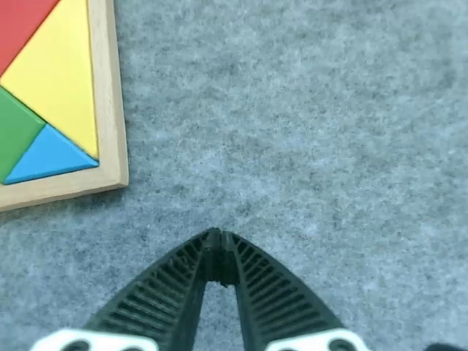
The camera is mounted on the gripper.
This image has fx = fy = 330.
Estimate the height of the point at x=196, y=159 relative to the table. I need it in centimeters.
0.0
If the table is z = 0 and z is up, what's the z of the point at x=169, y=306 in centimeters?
5.2
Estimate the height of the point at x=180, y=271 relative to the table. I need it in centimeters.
3.7
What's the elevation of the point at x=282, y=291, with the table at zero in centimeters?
4.3
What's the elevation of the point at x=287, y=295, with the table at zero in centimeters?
4.4
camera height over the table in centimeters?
14.1
